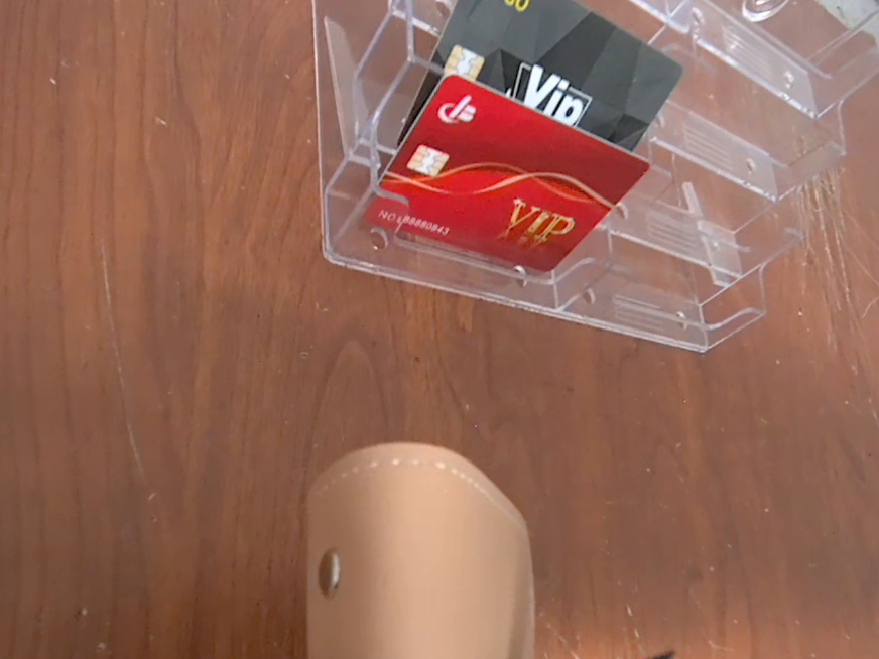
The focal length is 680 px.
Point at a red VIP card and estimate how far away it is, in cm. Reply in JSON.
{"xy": [506, 182], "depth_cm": 21.6}
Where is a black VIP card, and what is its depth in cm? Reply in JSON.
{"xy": [526, 40], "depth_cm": 19.3}
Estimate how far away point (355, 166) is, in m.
0.221
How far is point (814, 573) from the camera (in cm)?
33.4
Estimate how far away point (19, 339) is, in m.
0.158
